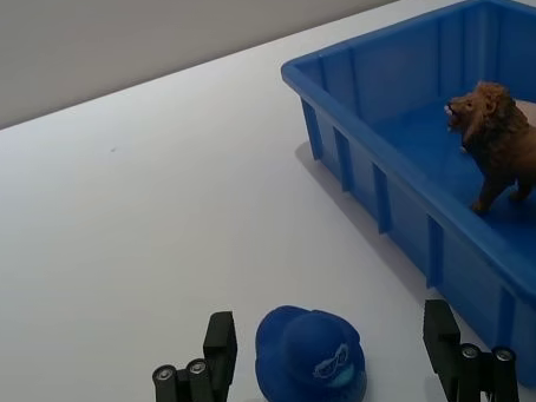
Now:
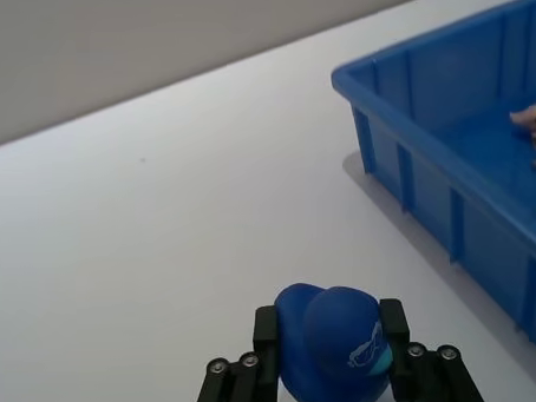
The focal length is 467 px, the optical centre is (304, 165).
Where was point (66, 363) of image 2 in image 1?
[33, 324]
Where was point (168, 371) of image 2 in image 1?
[124, 328]
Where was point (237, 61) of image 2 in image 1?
[208, 62]
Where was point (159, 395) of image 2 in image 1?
[116, 347]
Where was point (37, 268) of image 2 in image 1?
[9, 245]
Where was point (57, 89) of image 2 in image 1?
[34, 85]
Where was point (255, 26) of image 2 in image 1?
[225, 29]
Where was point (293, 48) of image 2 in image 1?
[260, 51]
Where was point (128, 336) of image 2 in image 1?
[90, 300]
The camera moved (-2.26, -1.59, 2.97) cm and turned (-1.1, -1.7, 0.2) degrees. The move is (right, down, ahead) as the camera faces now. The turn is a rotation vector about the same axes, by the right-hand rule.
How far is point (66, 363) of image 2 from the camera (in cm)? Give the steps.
Same point in image 1: (33, 324)
Lens distortion: small
With the camera's turn undone = (33, 324) rotated by (1.1, 1.7, -0.2) degrees = (53, 312)
Shift in y = 312 - 363 = -51 px
Pixels from centre = 312 - 165 = 147 px
Depth = (focal length × move down - pixels from centre × move ahead) / shift = (467 × (-1.59) - 147 × 2.97) / (-51) = (-742.53 - 436.59) / (-51) = -1179.12 / (-51) = 23.1 cm
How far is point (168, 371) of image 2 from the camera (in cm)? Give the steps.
Same point in image 1: (124, 328)
Lens distortion: small
With the camera's turn undone = (124, 328) rotated by (1.1, 1.7, -0.2) degrees = (141, 317)
Shift in y = 317 - 371 = -54 px
Pixels from centre = 317 - 165 = 152 px
Depth = (focal length × move down - pixels from centre × move ahead) / shift = (467 × (-1.59) - 152 × 2.97) / (-54) = (-742.53 - 451.44) / (-54) = -1193.97 / (-54) = 22.1 cm
